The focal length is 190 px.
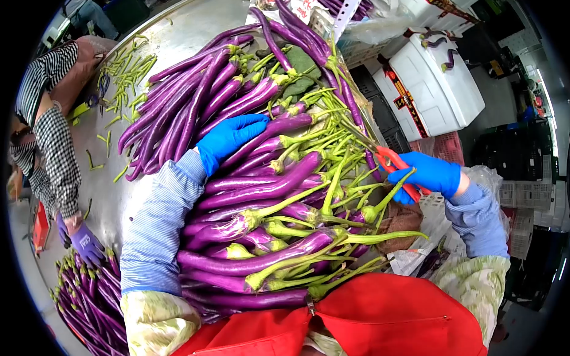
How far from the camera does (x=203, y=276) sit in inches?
9.40

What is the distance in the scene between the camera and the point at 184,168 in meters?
0.252

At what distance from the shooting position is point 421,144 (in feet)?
3.272

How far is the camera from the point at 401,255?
384 mm

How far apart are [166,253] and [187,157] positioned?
149 millimetres

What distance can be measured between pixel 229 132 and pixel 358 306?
0.314 meters

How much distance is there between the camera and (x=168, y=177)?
0.240m

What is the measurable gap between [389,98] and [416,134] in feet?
0.859

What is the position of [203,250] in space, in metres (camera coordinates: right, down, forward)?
(-0.128, 0.113, 0.259)

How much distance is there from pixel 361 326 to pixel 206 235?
0.205 metres

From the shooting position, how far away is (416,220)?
1.220ft

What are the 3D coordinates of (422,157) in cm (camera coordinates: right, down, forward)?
(21.3, -3.2, 23.6)

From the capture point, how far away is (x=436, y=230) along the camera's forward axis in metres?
0.373

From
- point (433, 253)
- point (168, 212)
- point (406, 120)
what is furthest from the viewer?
point (406, 120)

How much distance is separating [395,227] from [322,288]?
270 mm

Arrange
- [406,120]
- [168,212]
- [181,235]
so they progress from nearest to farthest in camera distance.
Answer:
[168,212] → [181,235] → [406,120]

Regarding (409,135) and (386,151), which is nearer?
(386,151)

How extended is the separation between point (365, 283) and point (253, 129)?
308 mm

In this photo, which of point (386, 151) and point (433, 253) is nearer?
point (386, 151)

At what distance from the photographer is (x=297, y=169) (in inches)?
10.84

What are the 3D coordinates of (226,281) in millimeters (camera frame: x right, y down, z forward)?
(-76, 133, 207)

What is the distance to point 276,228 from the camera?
24.9 cm
